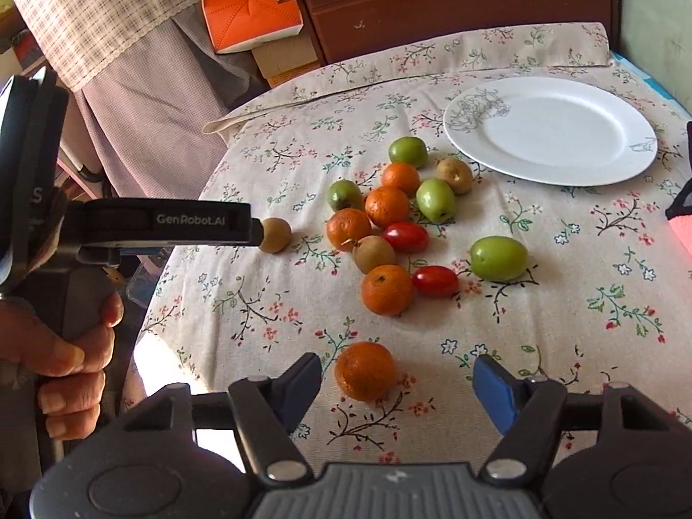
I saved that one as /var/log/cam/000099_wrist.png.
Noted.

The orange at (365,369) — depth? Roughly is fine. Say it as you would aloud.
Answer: one hundred eighty-six millimetres
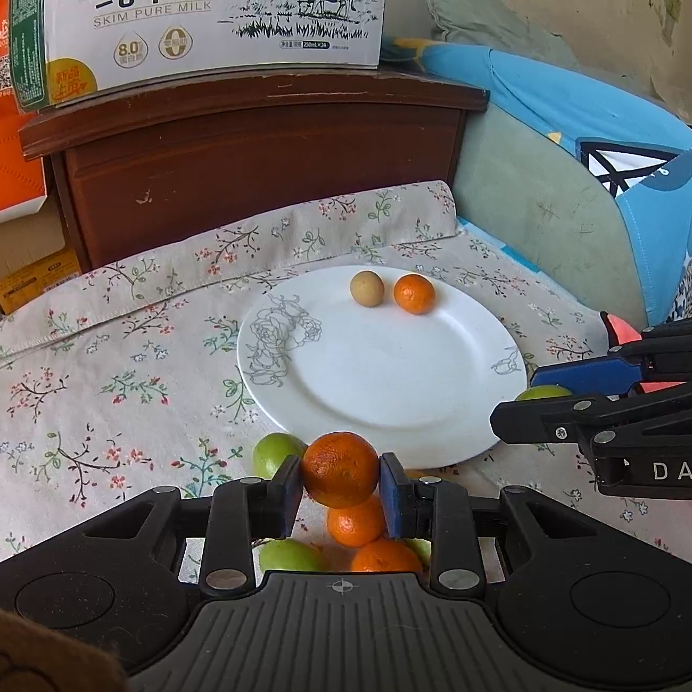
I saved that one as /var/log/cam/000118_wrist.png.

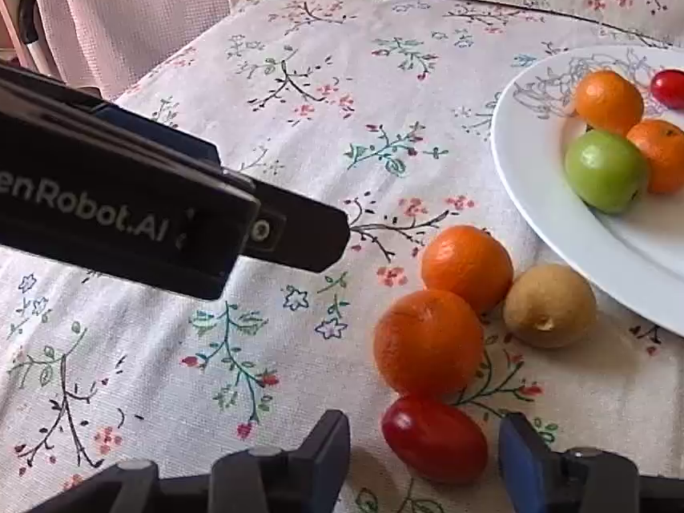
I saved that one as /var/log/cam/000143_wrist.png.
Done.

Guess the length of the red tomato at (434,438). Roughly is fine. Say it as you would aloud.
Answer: thirty-one millimetres
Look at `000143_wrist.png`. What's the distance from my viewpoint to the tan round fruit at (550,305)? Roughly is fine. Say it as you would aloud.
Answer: one hundred seventy-five millimetres
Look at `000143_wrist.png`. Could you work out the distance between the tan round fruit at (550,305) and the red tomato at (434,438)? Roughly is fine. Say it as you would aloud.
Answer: fifty-three millimetres
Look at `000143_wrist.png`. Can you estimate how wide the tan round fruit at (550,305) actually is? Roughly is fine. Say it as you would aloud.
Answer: twenty-eight millimetres
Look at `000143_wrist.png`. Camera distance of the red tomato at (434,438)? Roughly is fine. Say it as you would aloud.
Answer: one hundred fifty-three millimetres
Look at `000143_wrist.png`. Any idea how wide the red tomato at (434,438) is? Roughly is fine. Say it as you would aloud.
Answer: twenty-one millimetres
